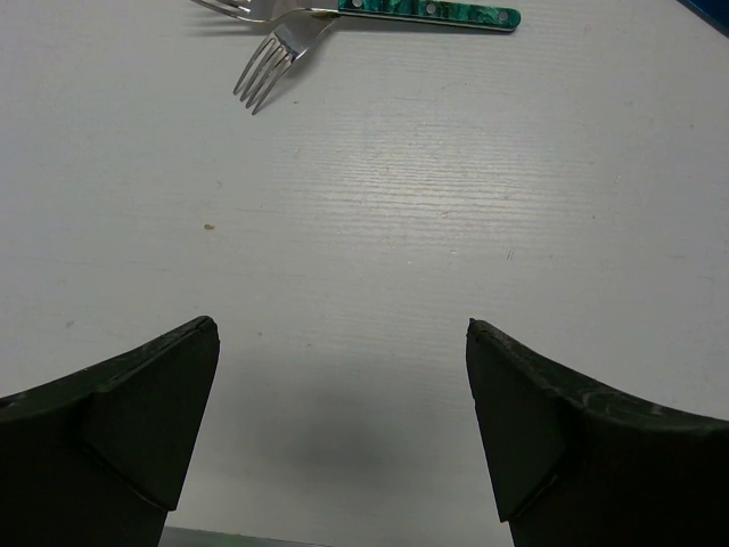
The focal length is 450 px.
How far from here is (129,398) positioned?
9.3 cm

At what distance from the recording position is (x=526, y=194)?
0.286 meters

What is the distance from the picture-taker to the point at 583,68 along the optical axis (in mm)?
283

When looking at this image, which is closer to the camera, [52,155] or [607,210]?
[607,210]

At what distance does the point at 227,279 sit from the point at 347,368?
0.100 m

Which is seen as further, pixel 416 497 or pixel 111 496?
pixel 416 497

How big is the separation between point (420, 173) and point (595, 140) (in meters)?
0.112

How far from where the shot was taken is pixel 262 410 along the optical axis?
0.300m

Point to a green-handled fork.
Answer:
(387, 13)

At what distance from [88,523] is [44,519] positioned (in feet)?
0.037

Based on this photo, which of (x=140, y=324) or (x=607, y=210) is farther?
(x=140, y=324)

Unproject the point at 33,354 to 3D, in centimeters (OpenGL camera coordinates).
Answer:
(-22.8, -5.4, -31.2)

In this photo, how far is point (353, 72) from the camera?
293 millimetres

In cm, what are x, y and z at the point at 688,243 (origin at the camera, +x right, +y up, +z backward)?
(21.0, 2.2, -27.9)

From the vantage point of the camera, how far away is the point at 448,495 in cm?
29.2

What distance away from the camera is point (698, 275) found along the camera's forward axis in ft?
0.915

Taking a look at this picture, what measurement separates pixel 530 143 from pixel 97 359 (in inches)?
12.84

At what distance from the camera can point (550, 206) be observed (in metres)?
0.285
